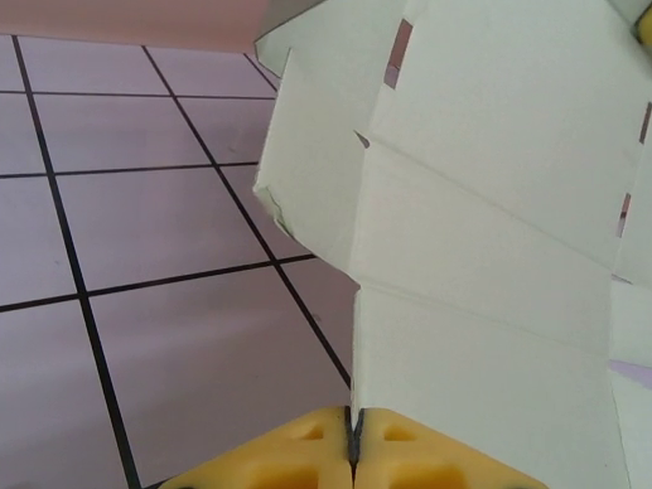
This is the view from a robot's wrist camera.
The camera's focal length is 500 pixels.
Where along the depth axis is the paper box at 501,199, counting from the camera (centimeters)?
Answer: 17.3
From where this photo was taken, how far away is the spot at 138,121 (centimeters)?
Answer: 36.4
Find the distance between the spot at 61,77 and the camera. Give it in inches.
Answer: 15.1
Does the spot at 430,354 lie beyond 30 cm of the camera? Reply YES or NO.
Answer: NO
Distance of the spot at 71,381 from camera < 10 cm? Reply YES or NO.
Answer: NO
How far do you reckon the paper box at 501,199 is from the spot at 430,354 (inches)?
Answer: 2.6
